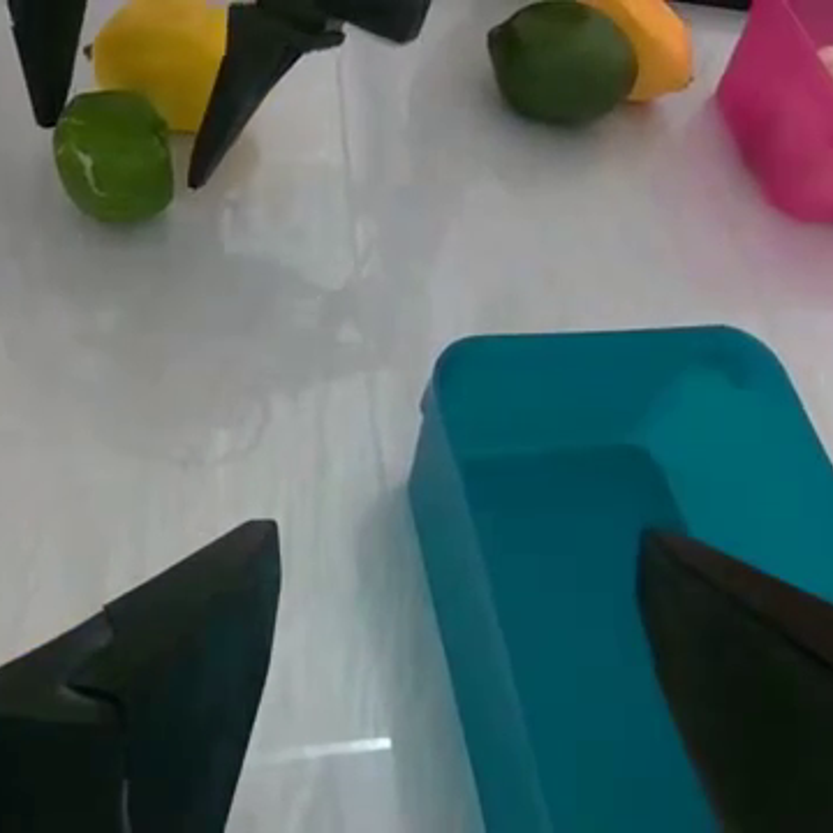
to reach the yellow fruit at column 163, row 38 the gripper should move how much each direction in its frame
In meters, please. Roughly is fine.
Answer:
0.11 meters to the left; 0.10 meters up; 0.24 meters forward
to reach the green oval fruit at column 109, row 137 the gripper should move how much each direction in its frame
In meters, please. Roughly is fine.
Answer:
0.12 meters to the left; 0.06 meters up; 0.20 meters forward
